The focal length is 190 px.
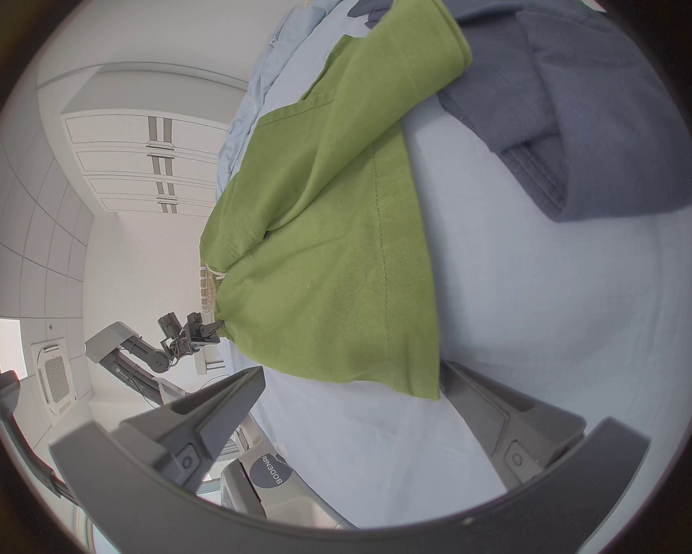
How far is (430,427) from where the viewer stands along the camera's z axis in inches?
2.70

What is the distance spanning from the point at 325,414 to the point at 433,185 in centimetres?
17.4

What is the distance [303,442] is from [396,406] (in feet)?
0.525

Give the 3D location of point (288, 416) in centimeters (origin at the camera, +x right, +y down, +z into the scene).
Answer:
(-7.0, 16.9, 19.0)

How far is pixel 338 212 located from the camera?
0.380 feet

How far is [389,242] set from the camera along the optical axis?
0.087 m

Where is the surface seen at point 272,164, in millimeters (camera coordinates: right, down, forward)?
(-68, -106, 152)

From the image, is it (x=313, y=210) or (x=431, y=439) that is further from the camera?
(x=313, y=210)

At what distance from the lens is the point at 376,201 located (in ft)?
0.303

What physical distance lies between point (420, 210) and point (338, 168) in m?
0.060

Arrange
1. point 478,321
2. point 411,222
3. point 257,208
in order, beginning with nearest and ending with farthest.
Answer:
1. point 478,321
2. point 411,222
3. point 257,208

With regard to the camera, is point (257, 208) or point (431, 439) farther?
point (257, 208)

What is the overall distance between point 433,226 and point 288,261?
0.124 metres

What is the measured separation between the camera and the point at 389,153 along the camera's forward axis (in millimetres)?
87

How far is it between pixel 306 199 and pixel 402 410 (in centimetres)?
14.8

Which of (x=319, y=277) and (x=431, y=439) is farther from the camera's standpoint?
(x=319, y=277)

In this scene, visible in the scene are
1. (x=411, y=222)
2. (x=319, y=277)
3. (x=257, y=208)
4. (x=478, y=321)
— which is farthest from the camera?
(x=257, y=208)

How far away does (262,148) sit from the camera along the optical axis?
0.157 metres

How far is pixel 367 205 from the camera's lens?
0.097m

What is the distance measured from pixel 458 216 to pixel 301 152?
127 mm

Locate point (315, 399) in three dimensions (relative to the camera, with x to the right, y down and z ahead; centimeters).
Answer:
(-2.6, 10.5, 14.3)

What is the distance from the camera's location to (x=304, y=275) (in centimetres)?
14.1

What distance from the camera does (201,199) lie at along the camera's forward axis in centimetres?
163.2
